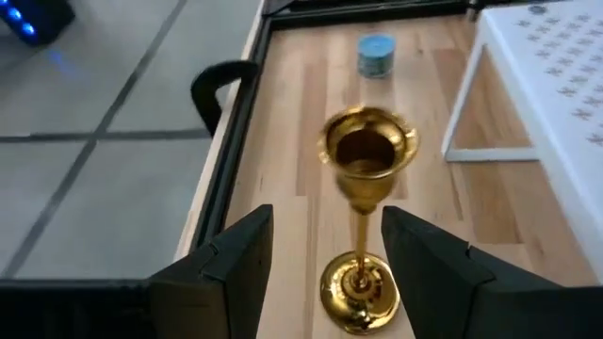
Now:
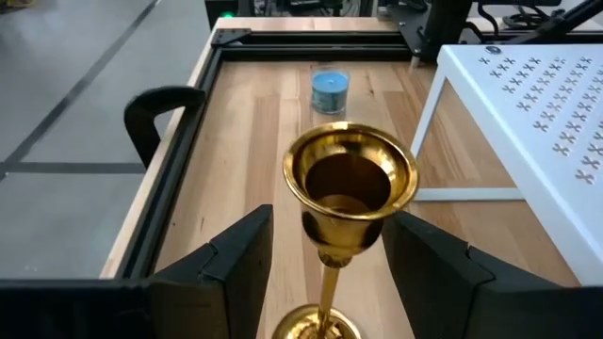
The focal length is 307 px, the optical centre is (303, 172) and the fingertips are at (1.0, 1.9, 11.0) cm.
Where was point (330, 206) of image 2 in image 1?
[354, 170]
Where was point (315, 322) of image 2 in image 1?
[356, 265]
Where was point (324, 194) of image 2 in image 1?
[352, 160]
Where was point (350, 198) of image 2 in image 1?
[372, 161]
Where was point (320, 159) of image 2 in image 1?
[345, 135]
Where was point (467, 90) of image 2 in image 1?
[501, 57]
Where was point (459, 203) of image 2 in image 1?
[505, 163]
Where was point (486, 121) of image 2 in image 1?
[514, 89]
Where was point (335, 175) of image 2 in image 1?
[358, 146]
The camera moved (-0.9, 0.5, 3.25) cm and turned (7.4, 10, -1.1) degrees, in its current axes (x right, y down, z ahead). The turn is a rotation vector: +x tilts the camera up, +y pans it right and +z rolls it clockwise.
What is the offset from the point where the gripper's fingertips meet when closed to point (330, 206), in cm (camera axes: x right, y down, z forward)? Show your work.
Match in image 1: (354, 170)
Lens distortion: small
Without the rotation = (354, 170) rotated by (-7.4, -10, 1.1) degrees = (300, 210)
Shift in x = 300 - 330 = -30 px
Pixels from centre = 300 - 303 = -3 px
Depth = (focal length · move right - pixels from centre · move ahead) / shift = (307 · (-0.9) - (-3) · 3.25) / (-30) = (-276.3 - (-9.75)) / (-30) = -266.55 / (-30) = 8.9 cm
Right of the camera = (x - centre x) · depth / focal length = (330 - 303) · 8.9 / 307 = 0.8 cm
Down from the camera = (y - centre y) · depth / focal length = (206 - 172) · 8.9 / 307 = 1.0 cm
From the fingertips = (right, down, depth) - fingertips = (0.8, 1.0, 8.9) - (1.0, 1.9, 11.0) = (-0.2, -0.9, -2.1) cm
Would the fingertips close on that exact spot? maybe
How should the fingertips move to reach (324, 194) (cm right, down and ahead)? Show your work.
Match in image 1: (352, 160)
Lens distortion: small
Without the rotation = (352, 160) rotated by (-7.4, -10, 1.1) degrees = (298, 200)
Shift in x = 298 - 324 = -26 px
Pixels from centre = 298 - 303 = -5 px
Depth = (focal length · move right - pixels from centre · move ahead) / shift = (307 · (-0.9) - (-5) · 3.25) / (-26) = (-276.3 - (-16.25)) / (-26) = -260.05 / (-26) = 10.0 cm
Right of the camera = (x - centre x) · depth / focal length = (324 - 303) · 10.0 / 307 = 0.7 cm
Down from the camera = (y - centre y) · depth / focal length = (194 - 172) · 10.0 / 307 = 0.7 cm
From the fingertips = (right, down, depth) - fingertips = (0.7, 0.7, 10.0) - (1.0, 1.9, 11.0) = (-0.3, -1.2, -1.0) cm
Would the fingertips close on that exact spot? maybe
